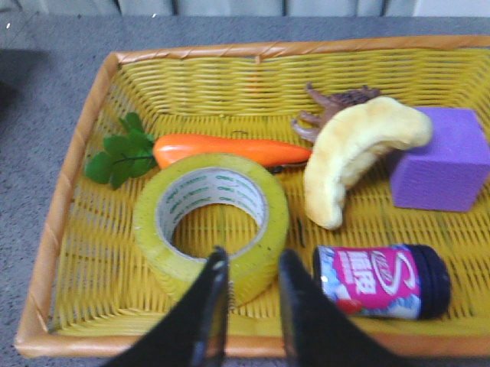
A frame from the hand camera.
<question>Would a 500 millimeters advance of the TCP along its approach vector fall short of the orange carrot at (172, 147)?
A: No
B: Yes</question>
<answer>A</answer>
<question>am I lined up on the yellow basket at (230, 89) to within 10 millimeters
A: Yes
B: No</question>
<answer>B</answer>
<question>So is the tape closer to the fingertips, or the purple block?
A: the tape
B: the purple block</question>
<answer>A</answer>
<question>Give the lateral move that would center the gripper on the orange carrot.
A: 64 millimeters to the left
B: 64 millimeters to the right</question>
<answer>A</answer>
<question>Along the gripper's pointing direction, how far is the fingertip plane from the yellow basket?
A: 300 millimeters
B: 149 millimeters</question>
<answer>A</answer>
